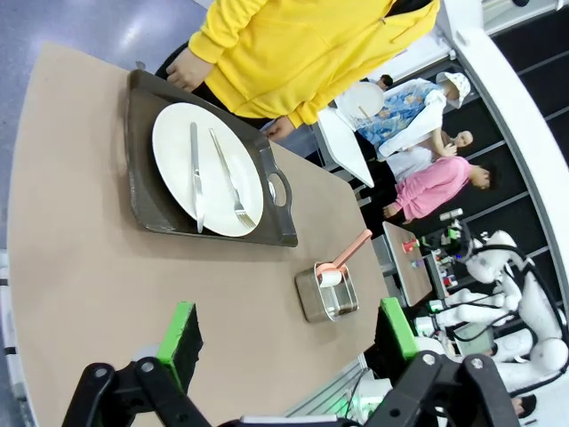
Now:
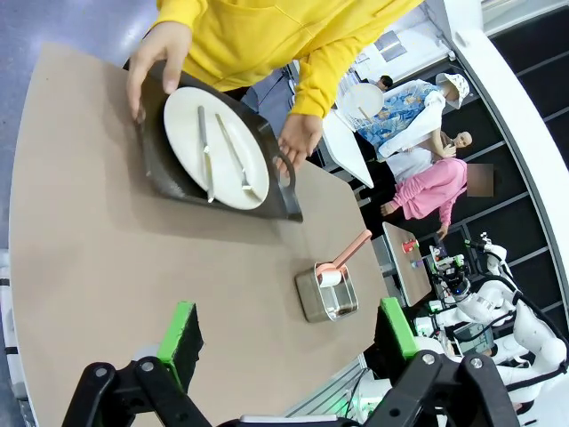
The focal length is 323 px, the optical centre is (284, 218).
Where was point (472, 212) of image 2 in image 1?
[473, 211]
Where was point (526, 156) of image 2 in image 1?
[527, 155]
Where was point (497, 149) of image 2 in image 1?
[497, 148]
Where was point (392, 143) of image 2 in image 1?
[392, 143]
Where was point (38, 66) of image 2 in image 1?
[37, 66]
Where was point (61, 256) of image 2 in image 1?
[61, 257]
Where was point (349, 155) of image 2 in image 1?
[350, 154]
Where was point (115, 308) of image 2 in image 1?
[114, 309]
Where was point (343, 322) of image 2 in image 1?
[343, 322]
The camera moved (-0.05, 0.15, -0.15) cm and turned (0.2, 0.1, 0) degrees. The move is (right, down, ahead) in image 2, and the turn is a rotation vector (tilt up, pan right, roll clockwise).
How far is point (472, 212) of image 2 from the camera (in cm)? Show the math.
Match in image 1: (473, 211)
Lens distortion: too large to triangulate
Estimated depth ~ 409.7 cm
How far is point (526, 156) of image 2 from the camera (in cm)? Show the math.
Match in image 1: (527, 155)
Lens distortion: too large to triangulate
Estimated depth ~ 347.3 cm
